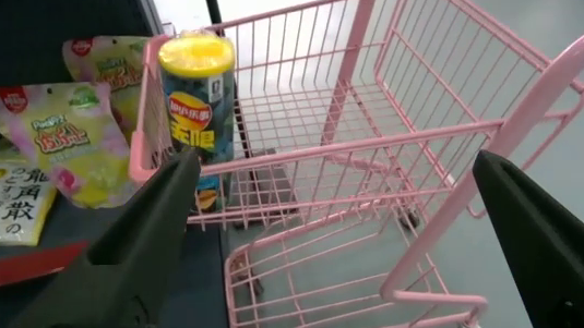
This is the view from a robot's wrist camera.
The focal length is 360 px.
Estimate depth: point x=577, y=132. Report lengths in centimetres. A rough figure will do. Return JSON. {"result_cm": 137}
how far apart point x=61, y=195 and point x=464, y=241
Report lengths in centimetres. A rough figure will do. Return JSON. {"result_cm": 104}
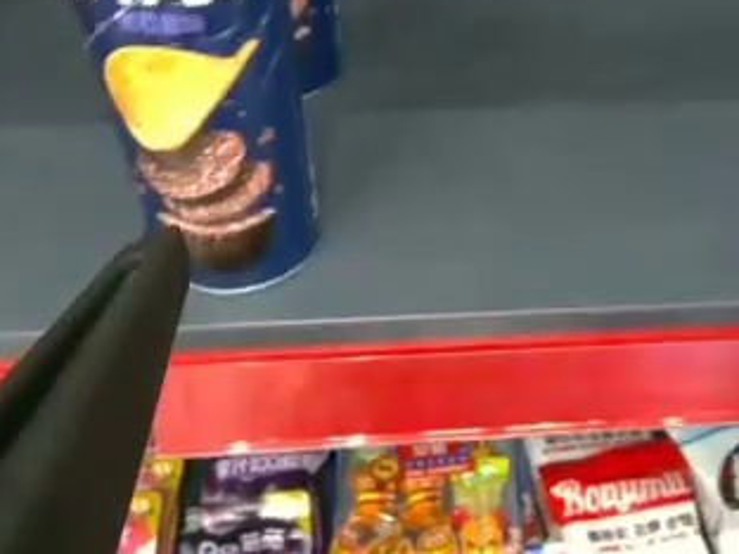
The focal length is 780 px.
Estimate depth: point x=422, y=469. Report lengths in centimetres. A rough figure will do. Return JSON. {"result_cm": 65}
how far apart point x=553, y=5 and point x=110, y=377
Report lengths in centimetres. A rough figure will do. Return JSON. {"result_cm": 42}
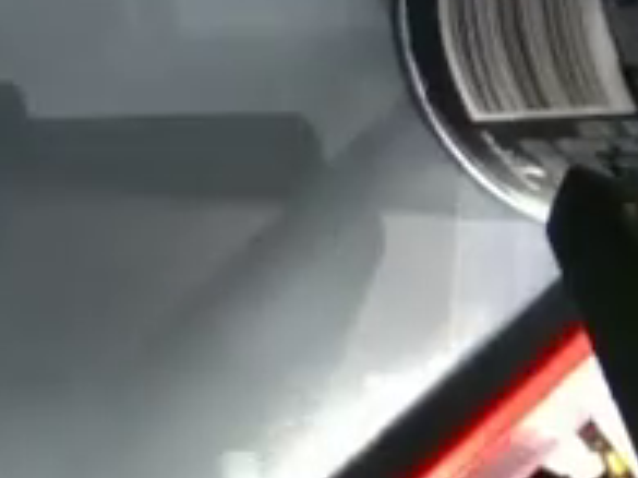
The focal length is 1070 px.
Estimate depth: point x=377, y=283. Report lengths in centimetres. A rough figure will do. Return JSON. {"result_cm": 17}
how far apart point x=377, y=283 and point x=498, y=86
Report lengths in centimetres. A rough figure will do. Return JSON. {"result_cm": 3}
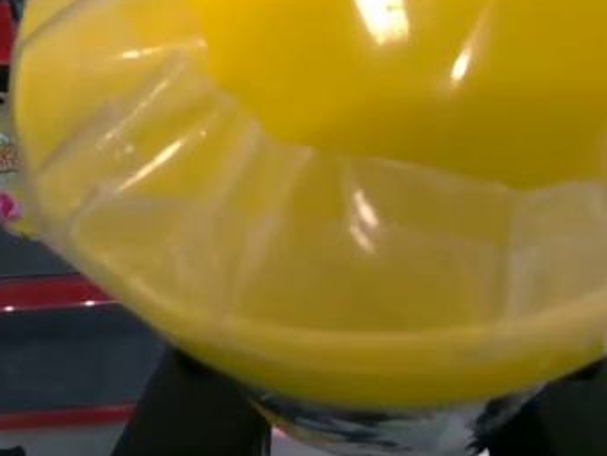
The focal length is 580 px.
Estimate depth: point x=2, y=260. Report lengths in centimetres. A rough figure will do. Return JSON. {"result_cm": 74}
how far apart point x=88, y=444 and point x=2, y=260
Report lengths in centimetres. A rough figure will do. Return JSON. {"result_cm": 53}
